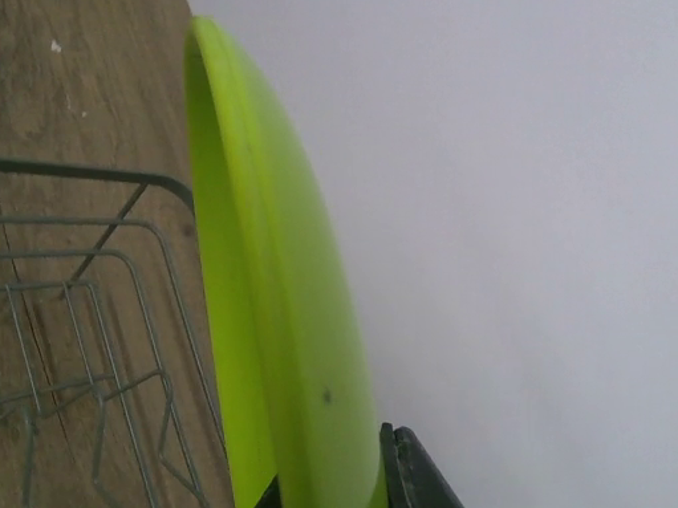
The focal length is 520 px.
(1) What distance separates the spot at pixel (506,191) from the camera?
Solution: 34.9 cm
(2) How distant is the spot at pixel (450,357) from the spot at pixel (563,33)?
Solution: 22.9 cm
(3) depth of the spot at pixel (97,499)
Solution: 28.8 cm
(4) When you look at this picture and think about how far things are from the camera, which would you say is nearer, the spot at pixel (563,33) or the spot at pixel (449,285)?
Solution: the spot at pixel (563,33)
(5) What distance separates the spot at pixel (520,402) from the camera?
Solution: 34.5 cm
